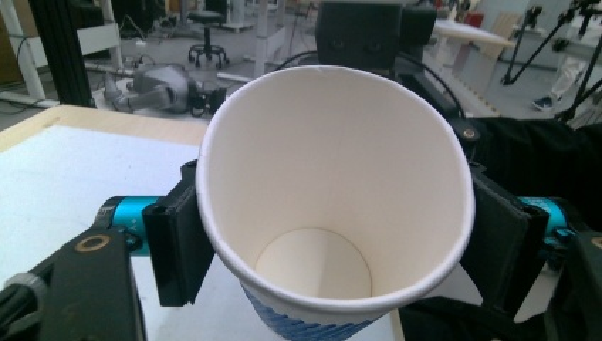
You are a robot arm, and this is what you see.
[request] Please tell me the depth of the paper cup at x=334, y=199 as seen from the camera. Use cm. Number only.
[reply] 14.3
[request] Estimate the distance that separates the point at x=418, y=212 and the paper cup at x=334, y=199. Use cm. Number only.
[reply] 5.2
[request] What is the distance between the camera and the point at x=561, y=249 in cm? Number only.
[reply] 7.0
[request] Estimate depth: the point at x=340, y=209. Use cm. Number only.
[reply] 14.5
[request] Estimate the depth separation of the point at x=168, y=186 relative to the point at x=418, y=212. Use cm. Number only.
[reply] 30.7
